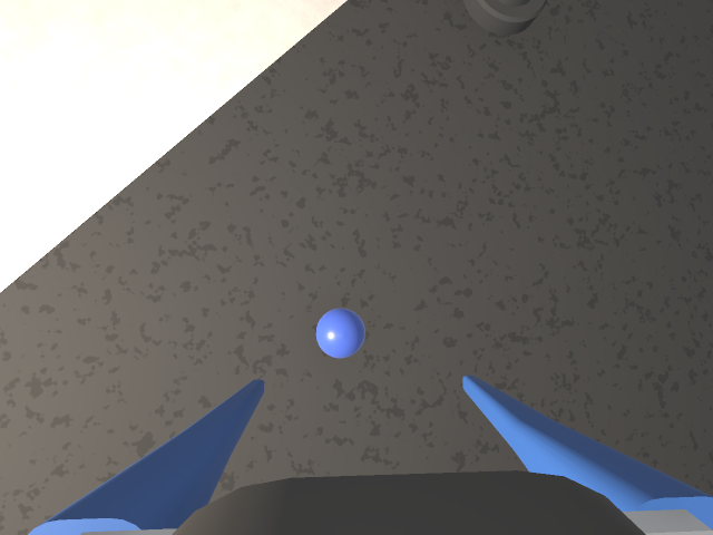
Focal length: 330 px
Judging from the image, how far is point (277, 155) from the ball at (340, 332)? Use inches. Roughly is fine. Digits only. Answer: 7
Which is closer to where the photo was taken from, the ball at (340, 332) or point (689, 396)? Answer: ball at (340, 332)
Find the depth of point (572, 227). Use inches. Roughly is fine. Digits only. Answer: 14
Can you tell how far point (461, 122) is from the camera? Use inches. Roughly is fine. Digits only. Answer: 14
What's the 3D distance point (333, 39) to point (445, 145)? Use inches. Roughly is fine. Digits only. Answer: 6
